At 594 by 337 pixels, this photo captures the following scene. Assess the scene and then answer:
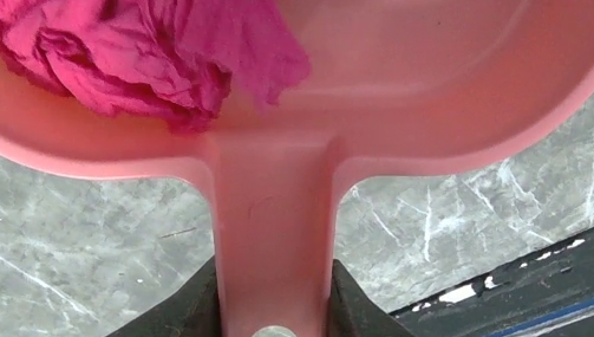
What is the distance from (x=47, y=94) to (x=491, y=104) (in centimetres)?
9.4

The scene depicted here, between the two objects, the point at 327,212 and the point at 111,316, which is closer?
the point at 327,212

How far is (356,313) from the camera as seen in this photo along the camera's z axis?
9.6cm

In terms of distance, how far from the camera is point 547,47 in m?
0.109

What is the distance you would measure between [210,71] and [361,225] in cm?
13.6

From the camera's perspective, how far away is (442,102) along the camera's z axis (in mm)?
119

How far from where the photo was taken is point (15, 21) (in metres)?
0.096

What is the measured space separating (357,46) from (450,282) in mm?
174

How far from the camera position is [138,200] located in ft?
0.670

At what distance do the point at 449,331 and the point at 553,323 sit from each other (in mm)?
58

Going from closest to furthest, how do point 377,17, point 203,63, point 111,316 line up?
point 203,63
point 377,17
point 111,316

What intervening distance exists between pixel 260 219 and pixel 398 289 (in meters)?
0.172

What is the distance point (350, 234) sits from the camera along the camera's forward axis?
0.738 ft

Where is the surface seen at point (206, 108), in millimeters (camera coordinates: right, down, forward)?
(-18, -12, 103)

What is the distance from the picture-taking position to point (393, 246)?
9.14 inches

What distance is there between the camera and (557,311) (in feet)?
0.905

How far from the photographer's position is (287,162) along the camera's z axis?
10.7 centimetres

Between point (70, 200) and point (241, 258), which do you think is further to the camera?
point (70, 200)

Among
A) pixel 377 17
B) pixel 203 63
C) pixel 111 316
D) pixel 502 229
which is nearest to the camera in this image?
pixel 203 63

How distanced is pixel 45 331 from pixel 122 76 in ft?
0.809

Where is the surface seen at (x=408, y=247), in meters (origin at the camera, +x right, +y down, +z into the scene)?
(0.051, 0.037, 0.233)

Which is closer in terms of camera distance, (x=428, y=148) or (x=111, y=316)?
(x=428, y=148)

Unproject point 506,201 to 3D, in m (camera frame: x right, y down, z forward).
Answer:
(0.087, 0.014, 0.210)
